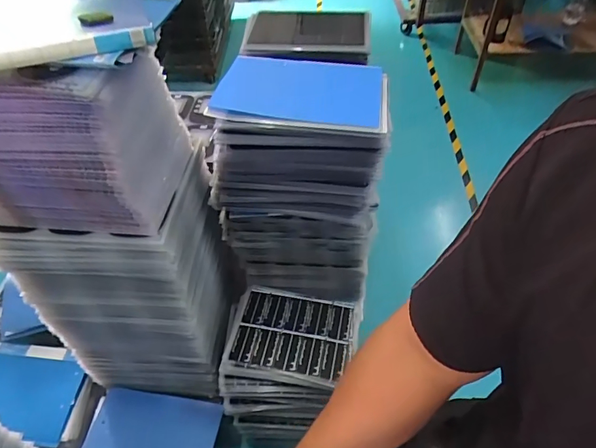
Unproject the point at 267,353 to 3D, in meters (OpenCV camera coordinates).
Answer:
(-0.067, 0.280, 0.947)

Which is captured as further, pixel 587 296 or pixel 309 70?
pixel 309 70

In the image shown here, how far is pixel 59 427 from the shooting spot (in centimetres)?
106.8

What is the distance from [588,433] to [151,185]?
24.33 inches

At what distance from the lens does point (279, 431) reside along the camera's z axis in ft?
3.651

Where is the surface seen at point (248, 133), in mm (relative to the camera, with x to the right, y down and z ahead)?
(-88, -162, 784)

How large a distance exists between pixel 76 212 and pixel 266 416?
0.656 m

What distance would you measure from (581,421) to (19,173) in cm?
69.7

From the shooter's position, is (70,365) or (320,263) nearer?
(320,263)

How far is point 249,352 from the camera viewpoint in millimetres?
953

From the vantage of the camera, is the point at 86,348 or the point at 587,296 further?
the point at 86,348

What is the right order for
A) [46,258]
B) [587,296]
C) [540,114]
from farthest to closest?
[540,114]
[46,258]
[587,296]

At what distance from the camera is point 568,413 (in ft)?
0.778

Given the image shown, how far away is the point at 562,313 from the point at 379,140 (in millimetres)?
574

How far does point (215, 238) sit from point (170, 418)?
0.485 m

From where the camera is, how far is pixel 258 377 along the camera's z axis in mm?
938

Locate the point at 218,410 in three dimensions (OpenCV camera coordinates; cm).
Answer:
(-19.9, 46.9, 109.3)

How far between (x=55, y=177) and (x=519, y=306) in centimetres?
60.3

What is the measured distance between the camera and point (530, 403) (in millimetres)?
271

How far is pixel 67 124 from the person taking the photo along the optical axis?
556mm

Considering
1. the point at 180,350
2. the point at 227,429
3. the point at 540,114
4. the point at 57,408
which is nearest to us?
the point at 180,350

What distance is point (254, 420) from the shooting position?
106.0 cm

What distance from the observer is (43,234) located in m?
0.710
